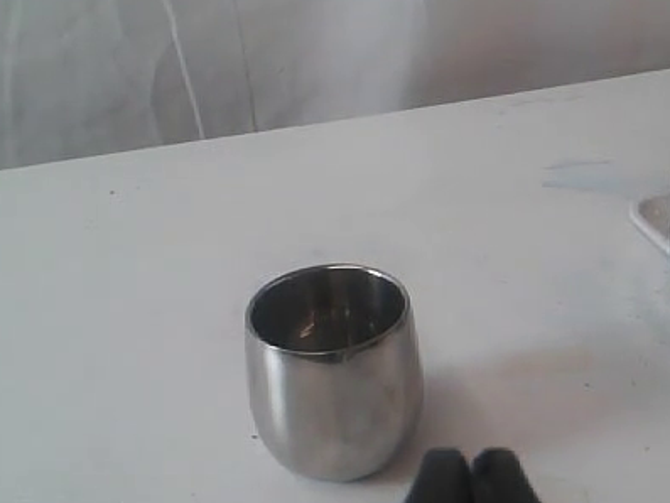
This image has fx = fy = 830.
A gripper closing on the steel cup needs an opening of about 7.1 centimeters.
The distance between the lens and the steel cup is 31.3 centimeters.
